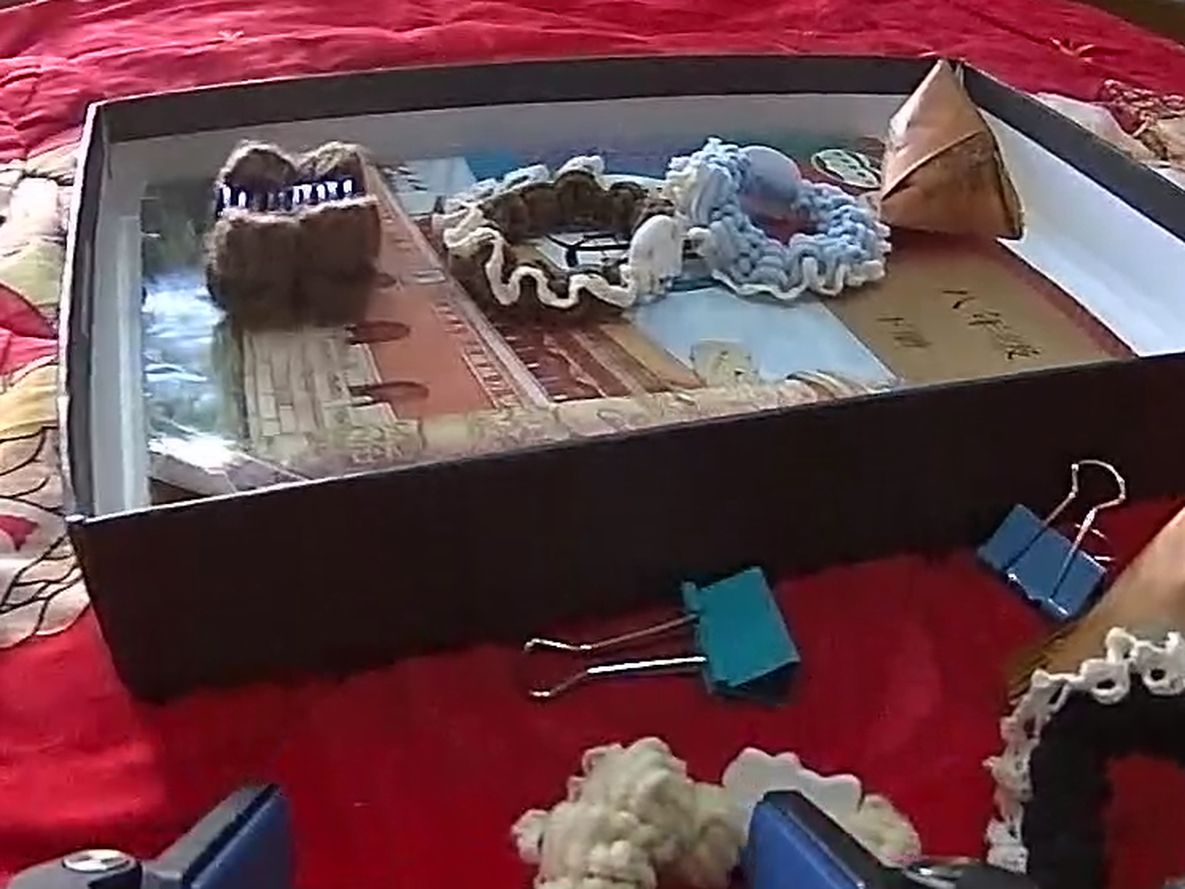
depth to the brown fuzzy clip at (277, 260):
0.28 m
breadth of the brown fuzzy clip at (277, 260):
0.04 m
